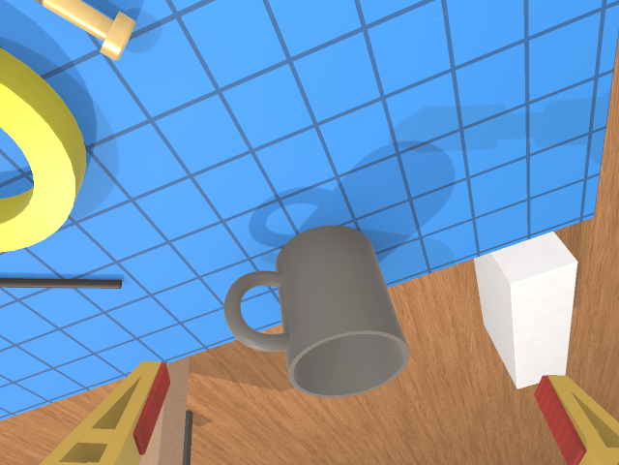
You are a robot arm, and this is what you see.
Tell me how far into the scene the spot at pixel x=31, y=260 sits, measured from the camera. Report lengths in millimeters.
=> 278 mm
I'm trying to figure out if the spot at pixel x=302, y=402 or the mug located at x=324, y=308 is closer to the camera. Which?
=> The mug located at x=324, y=308
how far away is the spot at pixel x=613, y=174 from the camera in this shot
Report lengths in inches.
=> 59.1 in
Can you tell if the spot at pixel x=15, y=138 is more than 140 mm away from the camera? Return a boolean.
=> True
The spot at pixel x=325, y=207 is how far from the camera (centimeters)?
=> 28.3 cm
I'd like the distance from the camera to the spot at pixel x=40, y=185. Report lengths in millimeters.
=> 216 mm
